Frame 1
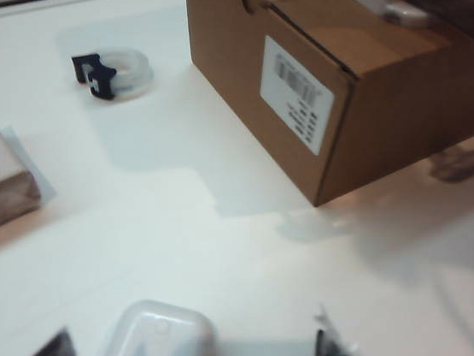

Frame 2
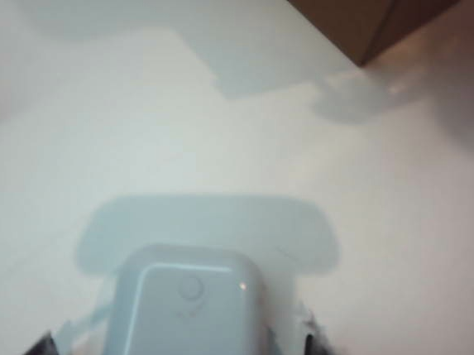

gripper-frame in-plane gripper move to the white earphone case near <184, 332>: Right 1mm and up 3mm.
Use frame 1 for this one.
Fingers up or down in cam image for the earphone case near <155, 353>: Down.
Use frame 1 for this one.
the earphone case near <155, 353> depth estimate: 157mm.
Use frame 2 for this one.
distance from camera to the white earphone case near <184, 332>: 96mm.
